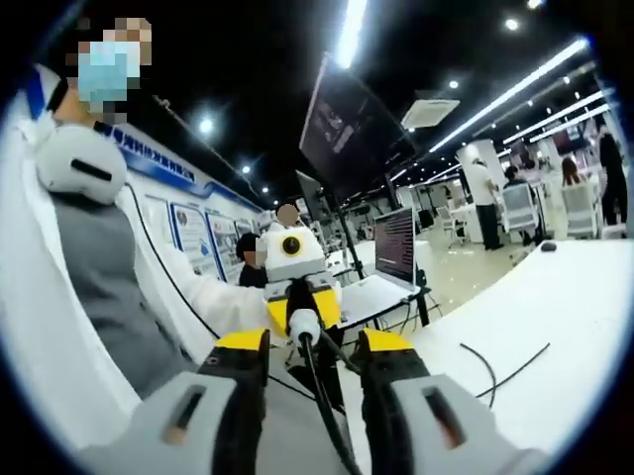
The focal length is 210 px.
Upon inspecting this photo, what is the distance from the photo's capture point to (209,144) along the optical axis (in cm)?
258.1

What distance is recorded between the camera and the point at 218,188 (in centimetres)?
299.3

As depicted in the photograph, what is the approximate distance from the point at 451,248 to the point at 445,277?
5.103 feet

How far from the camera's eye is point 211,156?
2844 millimetres

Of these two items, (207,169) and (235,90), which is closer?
(235,90)

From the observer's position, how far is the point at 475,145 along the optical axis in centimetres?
426.8

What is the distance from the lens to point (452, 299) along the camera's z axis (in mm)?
1899

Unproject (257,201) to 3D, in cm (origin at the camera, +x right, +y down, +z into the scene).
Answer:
(-139.3, -85.2, 462.8)

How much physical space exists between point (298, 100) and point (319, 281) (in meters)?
2.753

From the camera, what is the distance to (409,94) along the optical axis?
2196 millimetres

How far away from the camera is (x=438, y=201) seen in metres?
4.920

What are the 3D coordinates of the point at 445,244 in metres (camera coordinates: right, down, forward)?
(2.945, 0.156, 4.152)

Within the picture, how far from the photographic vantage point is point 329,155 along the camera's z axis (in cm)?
74.1

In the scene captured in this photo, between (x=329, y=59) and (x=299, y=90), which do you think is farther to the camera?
(x=299, y=90)

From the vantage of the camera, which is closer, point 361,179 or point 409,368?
point 409,368

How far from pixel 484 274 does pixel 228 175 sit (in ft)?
14.286

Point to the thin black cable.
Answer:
(319, 398)

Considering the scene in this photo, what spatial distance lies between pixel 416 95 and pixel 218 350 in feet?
10.259
